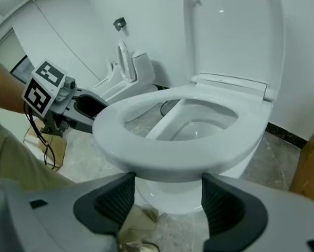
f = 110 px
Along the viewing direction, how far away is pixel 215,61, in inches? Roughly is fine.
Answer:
Approximately 16 in.
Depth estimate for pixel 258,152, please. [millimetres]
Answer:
Maybe 555 mm.
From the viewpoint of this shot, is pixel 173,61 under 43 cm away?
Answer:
No.
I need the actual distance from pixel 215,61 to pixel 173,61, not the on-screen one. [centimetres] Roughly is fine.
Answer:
70 cm
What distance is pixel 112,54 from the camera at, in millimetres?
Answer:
Somewhere near 2088 mm.
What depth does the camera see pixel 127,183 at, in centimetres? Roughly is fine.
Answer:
I'd estimate 8 cm.
